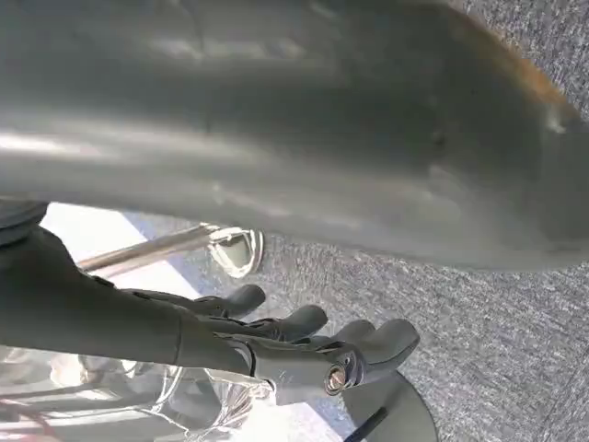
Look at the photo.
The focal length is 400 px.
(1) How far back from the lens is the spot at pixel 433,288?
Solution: roughly 0.794 m
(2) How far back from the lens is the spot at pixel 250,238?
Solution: roughly 1.237 m
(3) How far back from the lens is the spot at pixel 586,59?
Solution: roughly 0.502 m
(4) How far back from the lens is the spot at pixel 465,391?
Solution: roughly 0.810 m
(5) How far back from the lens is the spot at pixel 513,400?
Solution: roughly 0.727 m
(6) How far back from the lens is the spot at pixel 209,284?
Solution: roughly 1.618 m
